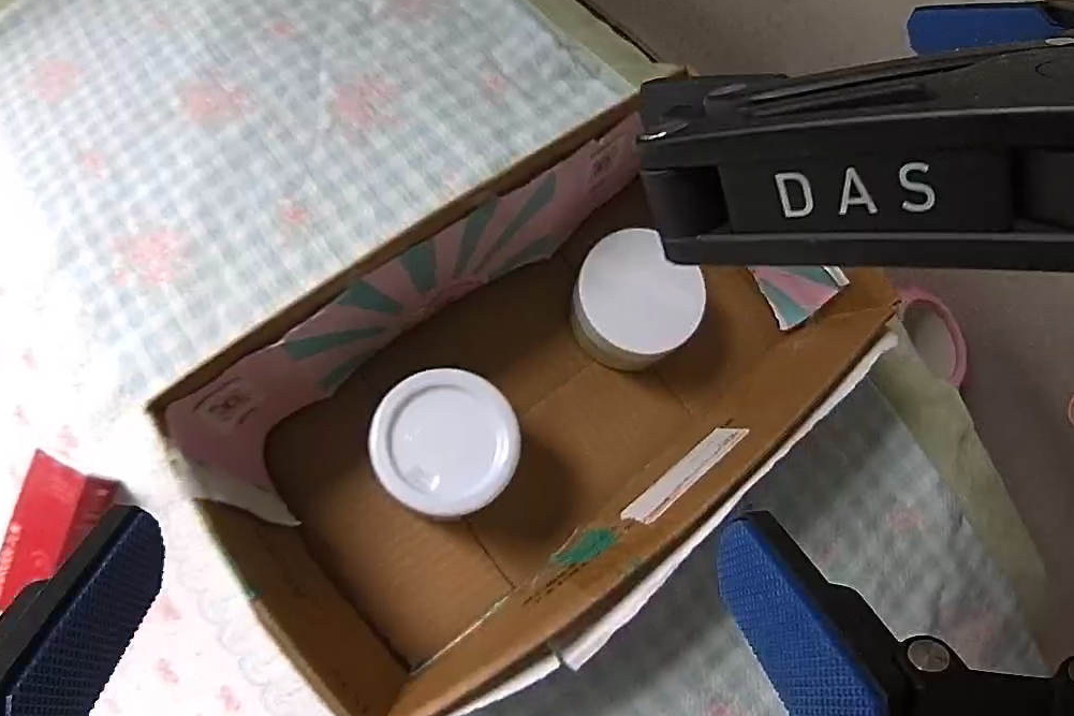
Query: Determine whether the white round lid at (445, 436) is wider than 0.1 meters. Return a boolean.
Result: false
Query: Along the viewing direction, how far away is the cardboard box at (403, 615)? Tell me briefly.
Result: The depth of the cardboard box at (403, 615) is 0.32 meters.
Query: What is the distance between the camera and the white round lid at (445, 436)? Use a full sentence.
Result: The range from the camera to the white round lid at (445, 436) is 0.30 meters.
Query: Estimate how far the red carton at (58, 503) lies from the cardboard box at (403, 615) in the physical scene. Use a full sentence.
Result: As the crow flies, the cardboard box at (403, 615) to the red carton at (58, 503) is 0.20 meters.
